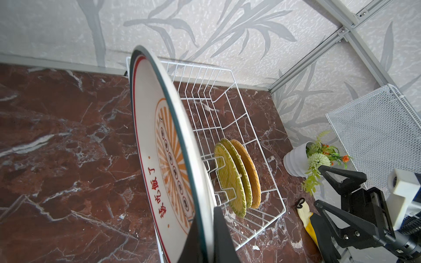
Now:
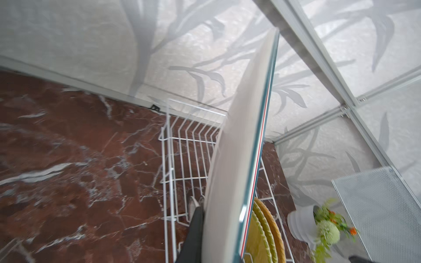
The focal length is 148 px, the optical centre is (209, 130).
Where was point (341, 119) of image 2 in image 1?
[339, 46]
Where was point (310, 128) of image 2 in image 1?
[306, 65]
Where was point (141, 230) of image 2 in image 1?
[131, 180]
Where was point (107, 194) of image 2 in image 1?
[93, 156]
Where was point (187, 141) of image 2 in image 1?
hidden
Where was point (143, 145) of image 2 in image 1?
[120, 110]
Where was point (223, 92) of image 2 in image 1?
[195, 42]
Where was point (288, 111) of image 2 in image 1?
[277, 50]
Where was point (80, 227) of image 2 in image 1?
[75, 183]
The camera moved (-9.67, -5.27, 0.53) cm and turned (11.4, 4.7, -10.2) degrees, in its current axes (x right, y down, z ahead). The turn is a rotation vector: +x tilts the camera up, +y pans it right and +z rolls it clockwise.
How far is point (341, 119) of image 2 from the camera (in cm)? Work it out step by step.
Match in image 1: (339, 46)
Lens distortion: small, but non-square pixels can throw off triangulation
Depth by eye ~ 70.6 cm
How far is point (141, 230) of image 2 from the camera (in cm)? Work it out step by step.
Match in image 1: (131, 180)
Lens distortion: small, but non-square pixels can throw off triangulation
Depth by eye ~ 31.0 cm
